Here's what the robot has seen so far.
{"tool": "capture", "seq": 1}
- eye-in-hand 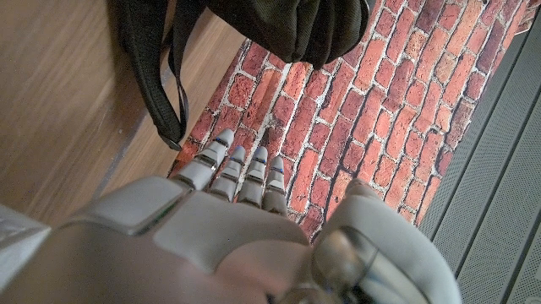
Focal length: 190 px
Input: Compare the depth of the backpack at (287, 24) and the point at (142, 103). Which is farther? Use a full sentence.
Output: Of the backpack at (287, 24) and the point at (142, 103), the one with the larger depth is the point at (142, 103).
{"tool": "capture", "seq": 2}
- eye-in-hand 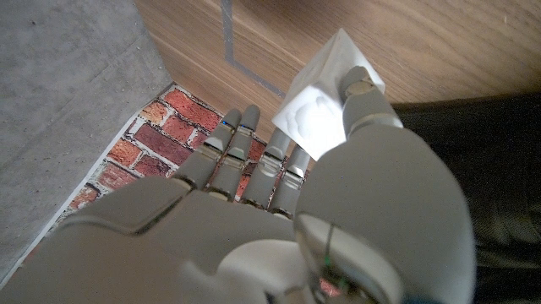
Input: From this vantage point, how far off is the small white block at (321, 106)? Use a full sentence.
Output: The picture puts the small white block at (321, 106) at a depth of 11.3cm.
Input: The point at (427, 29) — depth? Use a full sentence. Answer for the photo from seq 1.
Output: The camera sees the point at (427, 29) at a depth of 66.7cm.
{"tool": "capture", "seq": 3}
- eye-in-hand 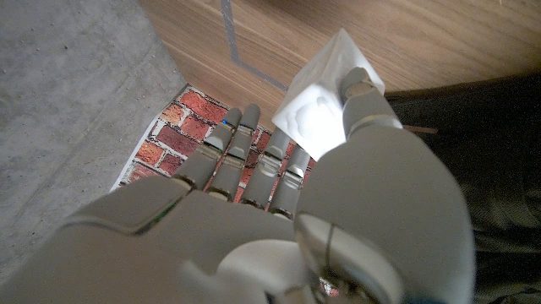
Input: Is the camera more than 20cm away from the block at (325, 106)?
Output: nope
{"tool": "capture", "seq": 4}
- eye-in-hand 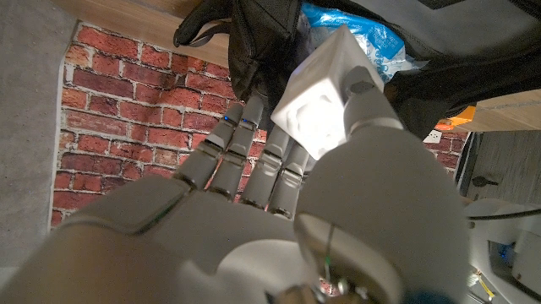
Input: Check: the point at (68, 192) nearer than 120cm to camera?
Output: yep
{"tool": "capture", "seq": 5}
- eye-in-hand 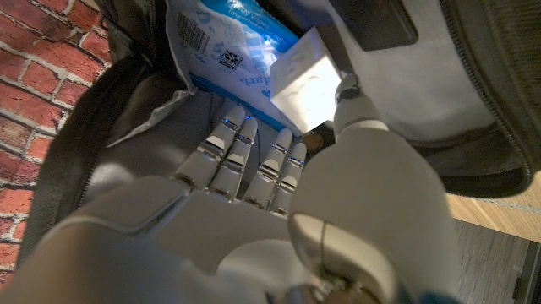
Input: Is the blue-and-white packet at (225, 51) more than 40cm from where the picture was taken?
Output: nope
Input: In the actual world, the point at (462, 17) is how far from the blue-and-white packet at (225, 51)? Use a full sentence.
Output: The point at (462, 17) and the blue-and-white packet at (225, 51) sit about 18.6cm from each other.
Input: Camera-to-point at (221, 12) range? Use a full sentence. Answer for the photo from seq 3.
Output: The point at (221, 12) is at a depth of 29.3cm.
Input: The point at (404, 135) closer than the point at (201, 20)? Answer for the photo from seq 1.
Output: nope
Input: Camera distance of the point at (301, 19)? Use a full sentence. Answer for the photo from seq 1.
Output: The point at (301, 19) appears at a camera distance of 16.9cm.
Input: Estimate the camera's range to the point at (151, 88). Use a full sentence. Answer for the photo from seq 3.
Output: Looking through the camera, the point at (151, 88) is about 51.5cm away.
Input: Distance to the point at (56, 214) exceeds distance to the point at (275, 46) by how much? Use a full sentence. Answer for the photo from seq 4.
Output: The front-to-back separation from the point at (275, 46) back to the point at (56, 214) is 46.1cm.
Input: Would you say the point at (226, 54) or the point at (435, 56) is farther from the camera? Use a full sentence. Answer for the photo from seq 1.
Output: Between the point at (226, 54) and the point at (435, 56), the object deeper in the scene is the point at (435, 56).
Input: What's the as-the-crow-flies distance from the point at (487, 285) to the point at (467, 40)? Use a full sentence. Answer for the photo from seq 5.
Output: Taking depth into account, the point at (487, 285) and the point at (467, 40) are 199.9cm apart.
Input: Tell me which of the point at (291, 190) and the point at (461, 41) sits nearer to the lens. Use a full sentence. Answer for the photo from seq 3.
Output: Measured from the camera, the closer of the point at (291, 190) and the point at (461, 41) is the point at (291, 190).
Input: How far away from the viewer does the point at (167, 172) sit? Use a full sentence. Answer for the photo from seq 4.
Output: The camera is separated from the point at (167, 172) by 70.3cm.
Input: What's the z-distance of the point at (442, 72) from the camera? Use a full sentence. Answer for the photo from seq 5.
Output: Measured from the camera, the point at (442, 72) is 11.0cm away.
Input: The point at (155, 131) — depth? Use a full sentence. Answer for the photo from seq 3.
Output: Along the camera's viewing axis, the point at (155, 131) is 59.1cm out.
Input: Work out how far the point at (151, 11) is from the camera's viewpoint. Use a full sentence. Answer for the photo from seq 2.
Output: The distance from the camera to the point at (151, 11) comes out to 36.9cm.
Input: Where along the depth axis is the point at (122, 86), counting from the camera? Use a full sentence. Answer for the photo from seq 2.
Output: The point at (122, 86) has a depth from the camera of 45.3cm.
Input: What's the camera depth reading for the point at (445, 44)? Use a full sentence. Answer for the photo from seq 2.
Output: The camera is separated from the point at (445, 44) by 17.9cm.
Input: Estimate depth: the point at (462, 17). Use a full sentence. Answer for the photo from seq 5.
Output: The point at (462, 17) sits 7.0cm from the camera.
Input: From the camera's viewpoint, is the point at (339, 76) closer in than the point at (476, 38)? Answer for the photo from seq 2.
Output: yep
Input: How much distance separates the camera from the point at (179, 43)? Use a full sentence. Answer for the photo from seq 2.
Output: The distance between the lens and the point at (179, 43) is 40.8cm.
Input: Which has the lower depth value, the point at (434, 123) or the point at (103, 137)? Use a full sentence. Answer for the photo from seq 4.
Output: When the point at (434, 123) and the point at (103, 137) are compared by distance to the camera, the closer is the point at (434, 123).
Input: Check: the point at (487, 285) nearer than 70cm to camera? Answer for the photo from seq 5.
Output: nope
